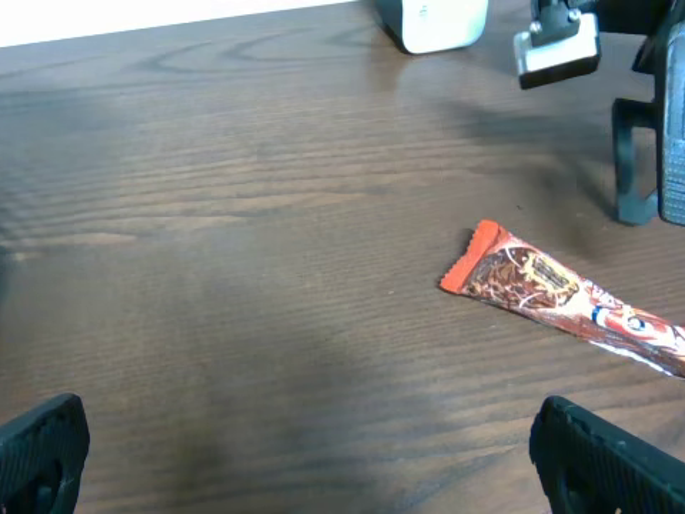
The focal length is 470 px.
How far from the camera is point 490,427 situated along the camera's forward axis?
0.221 meters

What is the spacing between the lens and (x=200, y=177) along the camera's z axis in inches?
13.07

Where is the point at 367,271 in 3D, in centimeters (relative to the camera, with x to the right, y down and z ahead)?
(1.4, 0.9, 28.0)

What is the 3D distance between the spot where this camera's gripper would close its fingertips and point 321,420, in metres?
0.131

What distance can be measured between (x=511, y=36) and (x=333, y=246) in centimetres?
36.3

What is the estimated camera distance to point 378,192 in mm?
330

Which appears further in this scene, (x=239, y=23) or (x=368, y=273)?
(x=239, y=23)

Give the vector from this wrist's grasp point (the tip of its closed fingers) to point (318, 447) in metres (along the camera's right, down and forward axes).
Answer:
(-0.002, 0.053, 0.115)

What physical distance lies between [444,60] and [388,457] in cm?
39.4

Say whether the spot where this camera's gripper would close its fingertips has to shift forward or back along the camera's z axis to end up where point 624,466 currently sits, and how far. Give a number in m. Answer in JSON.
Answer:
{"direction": "back", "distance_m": 0.022}

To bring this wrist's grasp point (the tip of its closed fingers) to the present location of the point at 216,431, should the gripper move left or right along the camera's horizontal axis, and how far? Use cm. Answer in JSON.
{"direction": "left", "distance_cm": 5.0}

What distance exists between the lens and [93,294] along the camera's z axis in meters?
0.258

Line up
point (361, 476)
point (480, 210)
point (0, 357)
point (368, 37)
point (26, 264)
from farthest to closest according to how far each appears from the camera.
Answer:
1. point (368, 37)
2. point (480, 210)
3. point (26, 264)
4. point (0, 357)
5. point (361, 476)

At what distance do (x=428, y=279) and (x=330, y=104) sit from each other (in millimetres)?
202

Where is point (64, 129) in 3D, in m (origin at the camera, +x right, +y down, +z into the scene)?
(-0.232, -0.107, 0.368)

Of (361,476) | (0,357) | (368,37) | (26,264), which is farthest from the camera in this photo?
(368,37)

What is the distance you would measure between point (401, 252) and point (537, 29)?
0.466 ft

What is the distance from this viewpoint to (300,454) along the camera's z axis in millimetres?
207

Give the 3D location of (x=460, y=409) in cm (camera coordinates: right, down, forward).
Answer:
(5.6, 7.3, 22.6)

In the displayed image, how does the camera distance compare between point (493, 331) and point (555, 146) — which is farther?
point (555, 146)

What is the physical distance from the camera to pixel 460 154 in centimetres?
36.3

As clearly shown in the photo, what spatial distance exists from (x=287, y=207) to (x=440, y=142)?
0.141 metres

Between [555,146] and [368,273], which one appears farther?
[555,146]

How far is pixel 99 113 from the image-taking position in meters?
0.386

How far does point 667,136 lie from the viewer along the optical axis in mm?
218

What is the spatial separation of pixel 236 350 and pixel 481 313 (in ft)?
0.447

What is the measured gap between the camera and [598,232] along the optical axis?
0.312 meters
